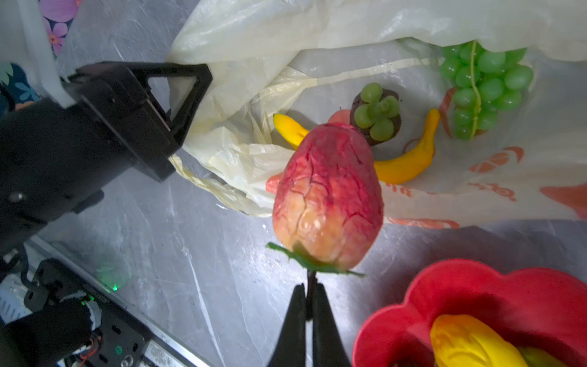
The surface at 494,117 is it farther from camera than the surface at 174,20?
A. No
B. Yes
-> A
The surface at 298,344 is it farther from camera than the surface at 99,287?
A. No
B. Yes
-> A
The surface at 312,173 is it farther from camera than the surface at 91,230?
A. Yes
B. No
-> B
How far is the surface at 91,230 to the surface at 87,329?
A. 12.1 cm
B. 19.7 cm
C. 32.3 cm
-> A
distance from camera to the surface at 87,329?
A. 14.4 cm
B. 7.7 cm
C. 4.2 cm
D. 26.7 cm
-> D
